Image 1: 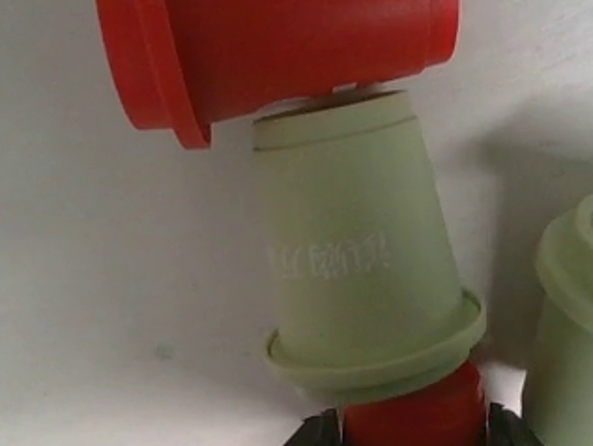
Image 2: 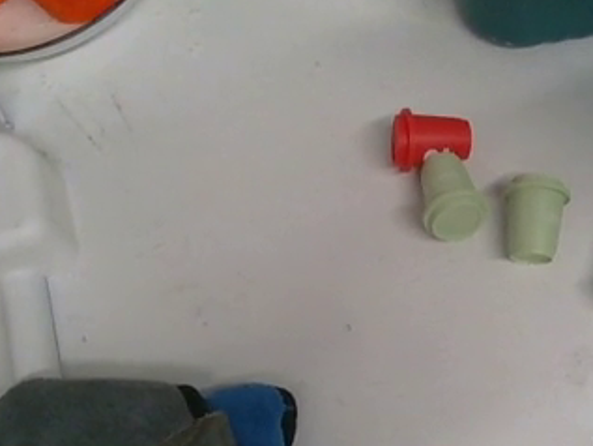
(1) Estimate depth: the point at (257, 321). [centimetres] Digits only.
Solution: 41.4
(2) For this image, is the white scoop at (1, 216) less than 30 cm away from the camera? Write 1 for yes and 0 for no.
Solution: 0
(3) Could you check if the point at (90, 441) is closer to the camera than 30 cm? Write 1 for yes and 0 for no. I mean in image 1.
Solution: 1
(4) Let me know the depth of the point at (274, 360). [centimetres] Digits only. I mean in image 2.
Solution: 40.2
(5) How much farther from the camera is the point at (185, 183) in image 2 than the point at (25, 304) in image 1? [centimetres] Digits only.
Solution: 31.9
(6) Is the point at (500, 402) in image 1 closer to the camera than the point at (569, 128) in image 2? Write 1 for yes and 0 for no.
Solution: 1
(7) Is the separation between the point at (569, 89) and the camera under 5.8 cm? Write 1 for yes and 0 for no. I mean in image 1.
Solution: 0
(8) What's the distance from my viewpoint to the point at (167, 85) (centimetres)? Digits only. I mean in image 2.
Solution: 50.6
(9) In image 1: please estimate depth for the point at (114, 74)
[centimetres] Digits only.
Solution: 9.3
